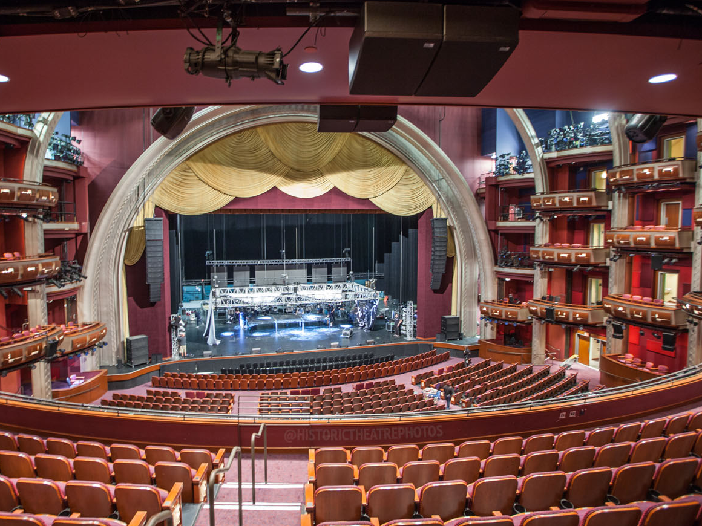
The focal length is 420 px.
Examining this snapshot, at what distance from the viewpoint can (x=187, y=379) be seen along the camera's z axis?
14958 millimetres

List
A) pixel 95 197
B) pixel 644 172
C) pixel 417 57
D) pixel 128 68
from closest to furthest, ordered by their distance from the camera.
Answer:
pixel 417 57, pixel 128 68, pixel 644 172, pixel 95 197

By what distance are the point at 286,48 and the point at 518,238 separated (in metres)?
19.1

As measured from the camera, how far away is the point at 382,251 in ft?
89.9

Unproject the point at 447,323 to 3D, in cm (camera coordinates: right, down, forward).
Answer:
(450, 286, 2068)

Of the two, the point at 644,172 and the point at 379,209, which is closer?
the point at 644,172

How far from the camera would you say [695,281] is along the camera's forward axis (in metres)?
13.0

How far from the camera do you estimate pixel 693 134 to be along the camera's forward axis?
13.4 meters

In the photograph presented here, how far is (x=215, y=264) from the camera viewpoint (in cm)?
2287

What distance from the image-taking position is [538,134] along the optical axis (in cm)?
1864

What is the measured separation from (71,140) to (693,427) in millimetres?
19057

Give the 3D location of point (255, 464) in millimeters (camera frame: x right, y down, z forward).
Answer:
(-1324, 2760, 5741)

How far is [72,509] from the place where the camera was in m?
3.47

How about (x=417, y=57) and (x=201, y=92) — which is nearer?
(x=417, y=57)

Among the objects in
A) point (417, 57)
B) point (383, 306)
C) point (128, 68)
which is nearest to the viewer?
point (417, 57)

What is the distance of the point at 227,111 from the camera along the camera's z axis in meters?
16.5

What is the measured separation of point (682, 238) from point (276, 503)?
13.6 metres

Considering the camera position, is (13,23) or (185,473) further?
(185,473)

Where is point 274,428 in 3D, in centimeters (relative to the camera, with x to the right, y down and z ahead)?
(-110, 233, 592)

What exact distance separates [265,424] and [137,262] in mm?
14478

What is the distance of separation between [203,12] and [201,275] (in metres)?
22.5

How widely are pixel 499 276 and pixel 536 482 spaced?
56.2ft

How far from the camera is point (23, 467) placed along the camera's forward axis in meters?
4.06
